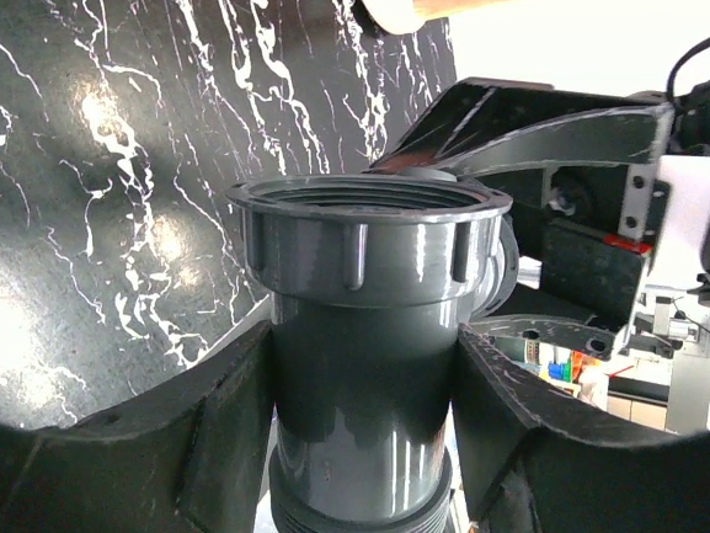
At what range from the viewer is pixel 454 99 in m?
0.231

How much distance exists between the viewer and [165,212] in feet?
1.140

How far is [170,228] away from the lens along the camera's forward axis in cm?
35.1

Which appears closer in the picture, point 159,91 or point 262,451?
point 262,451

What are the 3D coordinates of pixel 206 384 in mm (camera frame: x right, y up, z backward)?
(-28, -22, -92)

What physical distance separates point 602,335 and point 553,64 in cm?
63.2

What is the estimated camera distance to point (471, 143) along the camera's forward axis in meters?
0.207

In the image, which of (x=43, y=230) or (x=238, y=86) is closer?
(x=43, y=230)

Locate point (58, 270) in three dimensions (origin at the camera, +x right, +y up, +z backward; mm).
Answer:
(-178, -2, -290)

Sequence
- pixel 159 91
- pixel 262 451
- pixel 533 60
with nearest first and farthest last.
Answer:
pixel 262 451
pixel 159 91
pixel 533 60

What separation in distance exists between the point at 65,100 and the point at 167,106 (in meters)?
0.069

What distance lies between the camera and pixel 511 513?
80 millimetres

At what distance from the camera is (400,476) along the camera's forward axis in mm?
124

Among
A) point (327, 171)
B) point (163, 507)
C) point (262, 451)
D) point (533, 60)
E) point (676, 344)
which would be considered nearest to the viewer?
point (163, 507)

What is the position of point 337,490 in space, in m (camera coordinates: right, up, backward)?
(-0.004, -0.058, -0.125)

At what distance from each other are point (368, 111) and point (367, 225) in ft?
1.579

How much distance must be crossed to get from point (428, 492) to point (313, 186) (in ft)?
0.300

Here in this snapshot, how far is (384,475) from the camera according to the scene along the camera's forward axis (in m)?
0.123

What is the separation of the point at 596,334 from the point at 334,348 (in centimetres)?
17.2

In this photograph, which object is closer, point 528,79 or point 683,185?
point 683,185

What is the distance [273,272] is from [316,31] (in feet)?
1.384

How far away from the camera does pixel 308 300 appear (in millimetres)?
111

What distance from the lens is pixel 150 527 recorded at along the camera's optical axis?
66 mm
